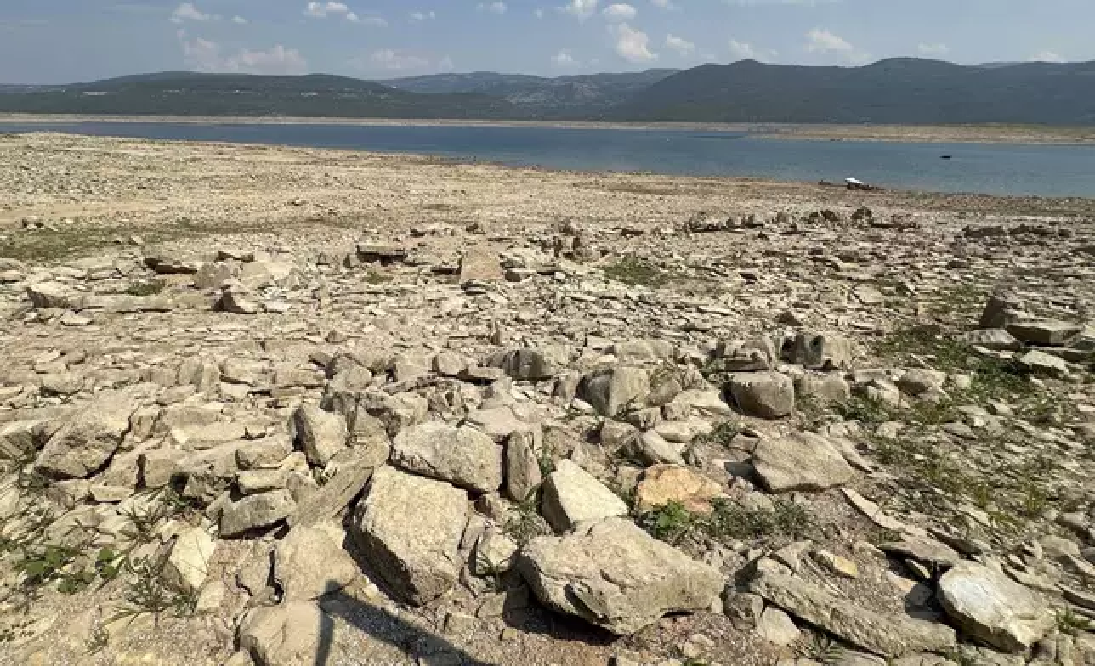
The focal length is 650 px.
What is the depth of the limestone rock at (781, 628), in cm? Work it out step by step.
Edges: (759, 616), (798, 639)
Real size ≈ 25.7 cm
Size in the image = √((798 - 759)² + (639 - 616)²) = 45 px
Depth = focal length × real size / size in the image = 650 × 25.7 / 45 = 371.2 cm
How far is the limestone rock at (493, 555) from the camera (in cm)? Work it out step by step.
Edges: (494, 528), (494, 575)
Real size ≈ 30.0 cm
Size in the image = 575 - 528 = 47 px
Depth = focal length × real size / size in the image = 650 × 30.0 / 47 = 414.9 cm
